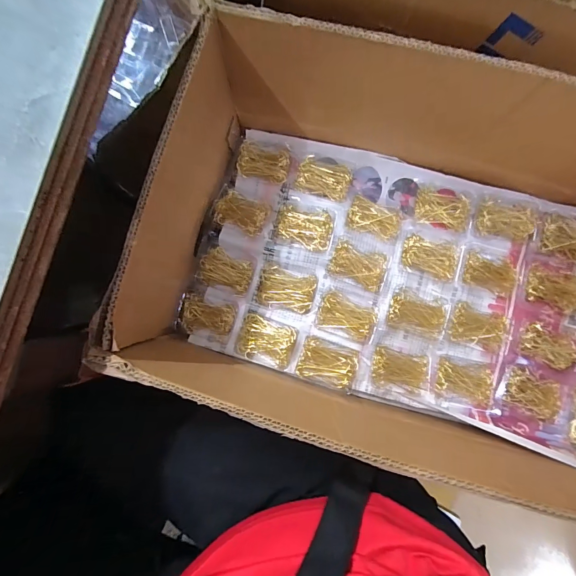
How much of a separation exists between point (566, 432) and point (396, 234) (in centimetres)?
32.7

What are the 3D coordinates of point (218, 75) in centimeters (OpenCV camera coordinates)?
(-7.0, -21.2, 35.0)

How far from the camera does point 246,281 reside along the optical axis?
46.4cm

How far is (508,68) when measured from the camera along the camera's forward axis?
287mm

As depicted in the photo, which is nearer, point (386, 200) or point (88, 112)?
point (88, 112)

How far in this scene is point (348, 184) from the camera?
455 mm

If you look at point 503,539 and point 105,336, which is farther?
point 503,539

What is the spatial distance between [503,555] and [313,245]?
3.238ft

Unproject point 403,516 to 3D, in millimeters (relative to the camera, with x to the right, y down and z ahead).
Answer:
(106, 210, 322)

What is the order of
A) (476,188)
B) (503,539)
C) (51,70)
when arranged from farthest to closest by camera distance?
(503,539) > (476,188) > (51,70)

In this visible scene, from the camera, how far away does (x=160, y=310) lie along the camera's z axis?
407 mm

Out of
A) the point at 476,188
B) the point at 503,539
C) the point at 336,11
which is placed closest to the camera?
the point at 336,11

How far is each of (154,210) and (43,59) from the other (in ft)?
0.394

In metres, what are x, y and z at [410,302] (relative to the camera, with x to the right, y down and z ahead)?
(0.156, 0.018, 0.444)

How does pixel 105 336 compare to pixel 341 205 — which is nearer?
pixel 105 336

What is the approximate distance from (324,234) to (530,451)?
0.346 metres

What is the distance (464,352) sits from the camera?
46.3 cm

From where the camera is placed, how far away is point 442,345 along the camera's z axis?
467mm

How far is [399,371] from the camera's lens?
0.439 m

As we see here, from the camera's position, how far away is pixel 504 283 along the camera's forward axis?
46.0 centimetres

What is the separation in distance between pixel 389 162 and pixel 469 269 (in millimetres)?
176

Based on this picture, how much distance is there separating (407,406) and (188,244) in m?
0.353

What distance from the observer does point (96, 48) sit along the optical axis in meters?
0.235
